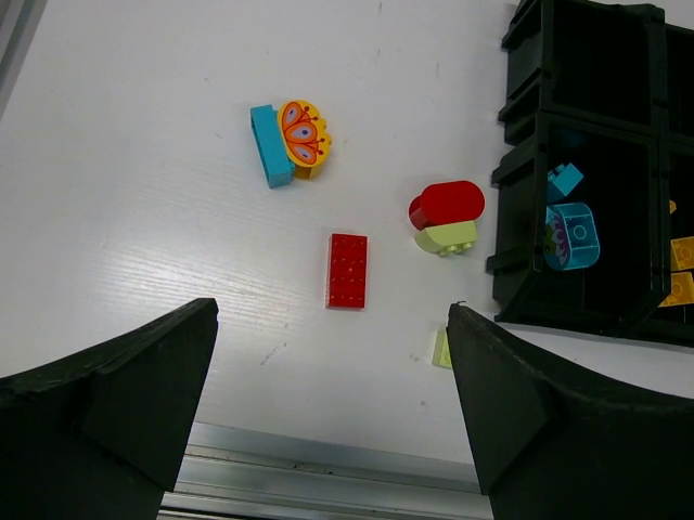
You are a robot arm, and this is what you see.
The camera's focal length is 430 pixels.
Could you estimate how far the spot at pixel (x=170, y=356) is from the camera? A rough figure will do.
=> Its depth is about 11 cm.
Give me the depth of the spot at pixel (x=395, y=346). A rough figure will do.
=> Depth: 38 cm.
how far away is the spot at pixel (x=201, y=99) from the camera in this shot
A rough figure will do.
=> That's 39 cm.
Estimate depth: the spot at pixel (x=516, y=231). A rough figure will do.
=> The depth is 37 cm.
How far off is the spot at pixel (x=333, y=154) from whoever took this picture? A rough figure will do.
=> 40 cm or so.
